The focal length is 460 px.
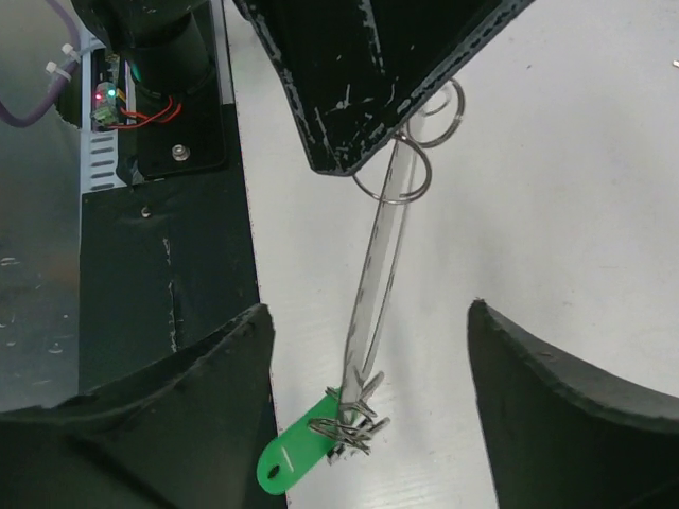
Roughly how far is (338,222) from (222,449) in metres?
0.273

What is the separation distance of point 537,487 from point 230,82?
0.406 metres

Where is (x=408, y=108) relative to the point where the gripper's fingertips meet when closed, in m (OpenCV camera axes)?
(0.005, -0.051, -0.050)

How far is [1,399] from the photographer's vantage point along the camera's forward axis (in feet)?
1.053

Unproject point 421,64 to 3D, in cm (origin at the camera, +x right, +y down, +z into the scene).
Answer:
(1.6, -3.8, 9.0)

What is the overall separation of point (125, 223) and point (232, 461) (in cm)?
30.1

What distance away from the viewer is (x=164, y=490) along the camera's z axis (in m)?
0.074

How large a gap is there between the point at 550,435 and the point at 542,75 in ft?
1.375

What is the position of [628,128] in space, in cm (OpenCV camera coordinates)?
(26.0, -11.3, 39.2)

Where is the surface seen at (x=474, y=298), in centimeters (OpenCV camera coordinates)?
(10.3, 3.3, 33.9)

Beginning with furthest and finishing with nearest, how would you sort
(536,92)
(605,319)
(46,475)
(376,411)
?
(536,92), (605,319), (376,411), (46,475)

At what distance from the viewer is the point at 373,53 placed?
92mm

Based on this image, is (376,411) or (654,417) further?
(376,411)

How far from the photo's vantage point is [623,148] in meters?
0.385

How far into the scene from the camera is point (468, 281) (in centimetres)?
34.4

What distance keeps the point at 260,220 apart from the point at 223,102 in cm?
11.9

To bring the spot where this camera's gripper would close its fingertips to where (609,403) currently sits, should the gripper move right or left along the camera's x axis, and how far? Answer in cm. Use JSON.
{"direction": "right", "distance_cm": 3.2}

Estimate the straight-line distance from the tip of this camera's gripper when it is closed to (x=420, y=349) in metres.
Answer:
0.191

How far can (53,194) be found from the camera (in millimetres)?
374

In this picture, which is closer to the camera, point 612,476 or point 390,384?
point 612,476

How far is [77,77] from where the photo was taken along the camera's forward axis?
41.5 centimetres

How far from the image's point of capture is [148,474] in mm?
68

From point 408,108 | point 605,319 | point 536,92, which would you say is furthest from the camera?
point 536,92

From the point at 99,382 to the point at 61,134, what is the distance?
211mm

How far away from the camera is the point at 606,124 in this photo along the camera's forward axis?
0.394 m

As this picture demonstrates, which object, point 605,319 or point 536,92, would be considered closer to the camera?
point 605,319

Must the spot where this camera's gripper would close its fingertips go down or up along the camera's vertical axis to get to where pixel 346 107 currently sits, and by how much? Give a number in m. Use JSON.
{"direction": "up", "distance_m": 0.052}
